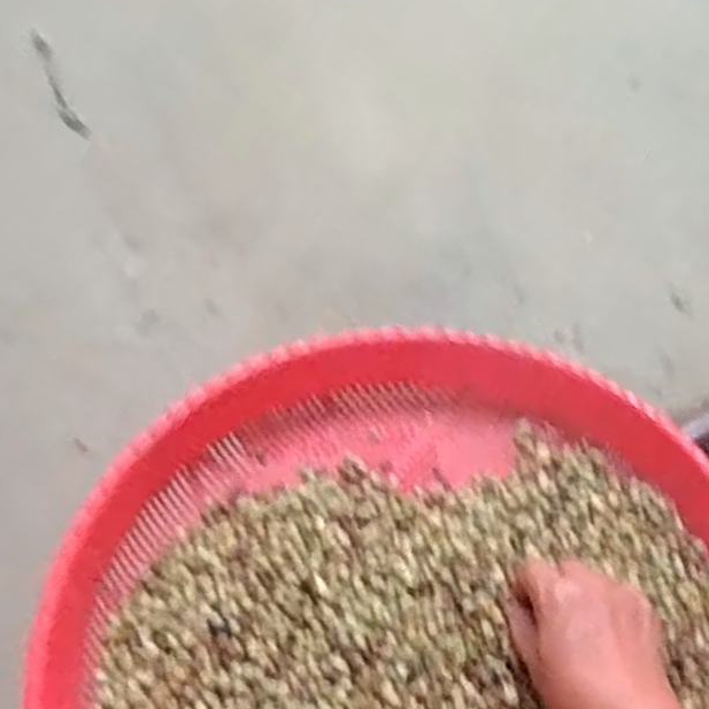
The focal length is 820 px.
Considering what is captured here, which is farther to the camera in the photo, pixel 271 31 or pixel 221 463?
pixel 271 31

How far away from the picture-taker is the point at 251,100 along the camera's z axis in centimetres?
159.5

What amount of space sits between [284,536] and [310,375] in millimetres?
125

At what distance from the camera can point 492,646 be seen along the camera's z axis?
0.517m

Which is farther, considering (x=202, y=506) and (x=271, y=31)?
(x=271, y=31)

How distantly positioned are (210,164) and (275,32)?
261mm

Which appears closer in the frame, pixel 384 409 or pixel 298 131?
pixel 384 409

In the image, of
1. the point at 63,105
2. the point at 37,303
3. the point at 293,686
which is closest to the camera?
the point at 293,686

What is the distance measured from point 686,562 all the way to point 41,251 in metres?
1.168

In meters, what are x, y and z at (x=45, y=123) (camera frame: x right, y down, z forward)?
(-0.500, -0.363, 1.543)

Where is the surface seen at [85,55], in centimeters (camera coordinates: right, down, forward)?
(-46.1, -50.6, 165.7)

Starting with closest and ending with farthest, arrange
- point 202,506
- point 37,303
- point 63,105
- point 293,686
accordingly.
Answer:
point 293,686 < point 202,506 < point 37,303 < point 63,105

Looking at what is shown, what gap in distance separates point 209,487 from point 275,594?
9.9 centimetres

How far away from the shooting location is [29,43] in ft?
5.465

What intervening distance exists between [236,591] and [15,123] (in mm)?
1214

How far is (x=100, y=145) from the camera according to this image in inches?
60.58

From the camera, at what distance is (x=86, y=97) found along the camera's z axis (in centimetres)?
160.0

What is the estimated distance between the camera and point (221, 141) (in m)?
1.571

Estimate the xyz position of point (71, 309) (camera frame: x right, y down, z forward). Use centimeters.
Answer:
(-42.8, -5.4, 137.9)

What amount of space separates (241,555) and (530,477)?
0.221 meters

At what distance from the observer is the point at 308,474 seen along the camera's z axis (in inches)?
24.27

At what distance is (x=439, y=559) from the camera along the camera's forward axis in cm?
56.4

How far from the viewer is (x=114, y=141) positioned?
1.547 m
